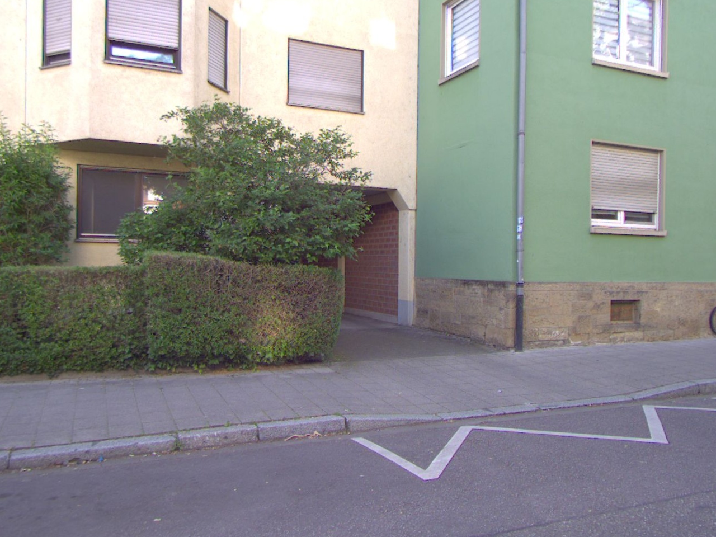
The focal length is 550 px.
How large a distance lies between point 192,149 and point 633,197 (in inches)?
330

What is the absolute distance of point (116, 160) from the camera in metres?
9.48

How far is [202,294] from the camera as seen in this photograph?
7.01 m

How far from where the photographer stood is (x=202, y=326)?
22.4 feet

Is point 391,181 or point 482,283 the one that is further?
point 391,181

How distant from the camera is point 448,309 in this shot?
435 inches

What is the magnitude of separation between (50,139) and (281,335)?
486cm

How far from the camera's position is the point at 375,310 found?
1344 cm

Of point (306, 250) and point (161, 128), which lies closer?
point (306, 250)

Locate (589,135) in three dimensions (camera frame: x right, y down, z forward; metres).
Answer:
(4.22, -2.34, 10.42)

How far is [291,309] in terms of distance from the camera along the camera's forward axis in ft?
24.5

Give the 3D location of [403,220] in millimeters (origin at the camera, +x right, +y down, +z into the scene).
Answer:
(984, -1018, 12274)

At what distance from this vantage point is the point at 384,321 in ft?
40.4

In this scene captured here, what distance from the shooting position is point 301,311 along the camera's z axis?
7.58 m

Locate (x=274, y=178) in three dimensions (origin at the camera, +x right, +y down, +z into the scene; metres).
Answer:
(-1.15, -1.17, 7.43)

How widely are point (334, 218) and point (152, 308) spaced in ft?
8.81

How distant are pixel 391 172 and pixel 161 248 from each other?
5.96m

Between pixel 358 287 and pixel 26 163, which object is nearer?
pixel 26 163

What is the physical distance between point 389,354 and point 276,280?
7.54ft

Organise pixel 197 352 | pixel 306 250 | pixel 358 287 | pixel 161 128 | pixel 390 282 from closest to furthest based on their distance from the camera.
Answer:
pixel 197 352 → pixel 306 250 → pixel 161 128 → pixel 390 282 → pixel 358 287

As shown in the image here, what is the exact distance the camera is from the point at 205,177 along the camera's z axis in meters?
7.33

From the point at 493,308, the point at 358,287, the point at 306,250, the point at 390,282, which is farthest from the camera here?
the point at 358,287

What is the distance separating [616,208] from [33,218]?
33.1 ft
